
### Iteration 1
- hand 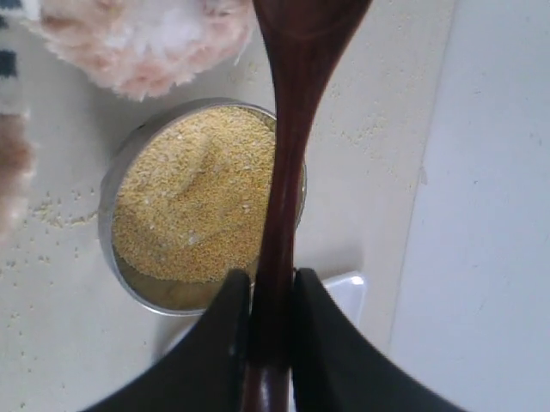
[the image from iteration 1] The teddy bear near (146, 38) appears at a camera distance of 15 centimetres.

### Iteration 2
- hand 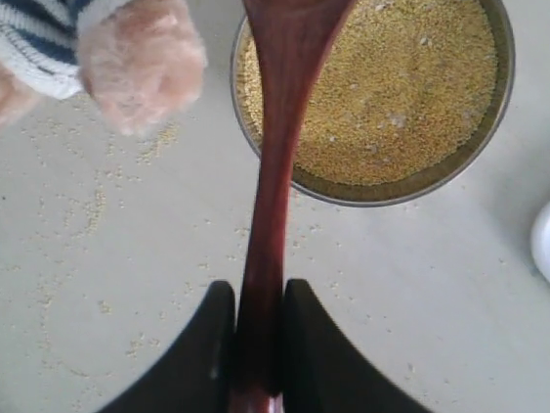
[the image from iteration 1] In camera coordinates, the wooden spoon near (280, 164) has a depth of 11 centimetres.
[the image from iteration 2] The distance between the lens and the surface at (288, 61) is 11 centimetres.
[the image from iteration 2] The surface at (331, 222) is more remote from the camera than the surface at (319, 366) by 24 centimetres.
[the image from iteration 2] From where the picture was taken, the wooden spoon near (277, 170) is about 11 centimetres away.
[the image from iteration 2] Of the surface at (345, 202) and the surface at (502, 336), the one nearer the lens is the surface at (345, 202).
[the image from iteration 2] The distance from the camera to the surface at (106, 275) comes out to 35 centimetres.
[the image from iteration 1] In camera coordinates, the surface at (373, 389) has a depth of 7 centimetres.
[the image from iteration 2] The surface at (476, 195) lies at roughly 30 centimetres from the camera.
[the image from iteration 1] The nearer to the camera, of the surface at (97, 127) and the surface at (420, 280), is the surface at (97, 127).
